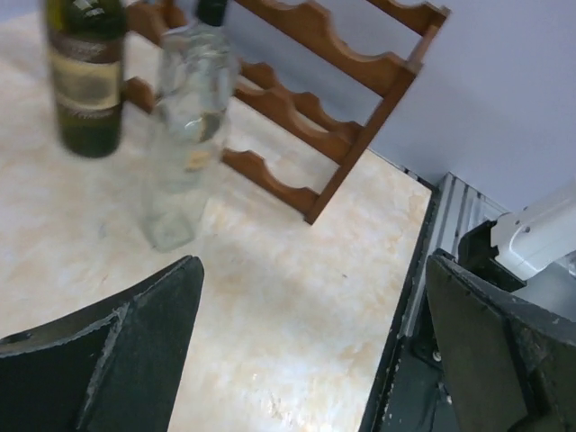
Query: Which side, right or left, should the arm veer to deliberately nudge the olive-green wine bottle near (87, 24)?
Result: left
Query: If the arm reached for the image centre instead of the rack near (383, 72), which way would it be off from the rack near (383, 72), right or left?
Result: left
